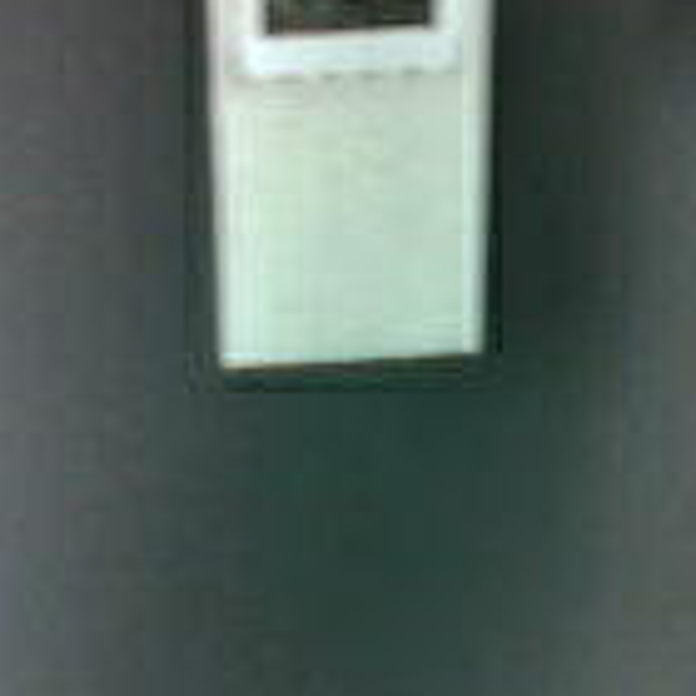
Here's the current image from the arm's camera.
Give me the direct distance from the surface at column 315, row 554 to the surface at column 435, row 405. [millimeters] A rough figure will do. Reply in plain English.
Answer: I get 24 millimetres.
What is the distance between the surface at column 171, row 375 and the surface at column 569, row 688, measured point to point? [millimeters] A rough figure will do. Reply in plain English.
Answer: Straight line: 75 millimetres.
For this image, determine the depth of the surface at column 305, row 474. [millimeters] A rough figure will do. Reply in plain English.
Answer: Its depth is about 128 millimetres.
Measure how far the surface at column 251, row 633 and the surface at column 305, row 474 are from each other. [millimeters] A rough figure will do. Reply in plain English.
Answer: Around 19 millimetres.
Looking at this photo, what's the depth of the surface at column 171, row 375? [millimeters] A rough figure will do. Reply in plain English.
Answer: That's 125 millimetres.
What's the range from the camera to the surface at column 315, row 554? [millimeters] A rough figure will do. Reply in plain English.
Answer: Looks like 130 millimetres.
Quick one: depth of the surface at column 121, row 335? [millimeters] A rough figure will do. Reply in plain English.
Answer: The depth is 124 millimetres.
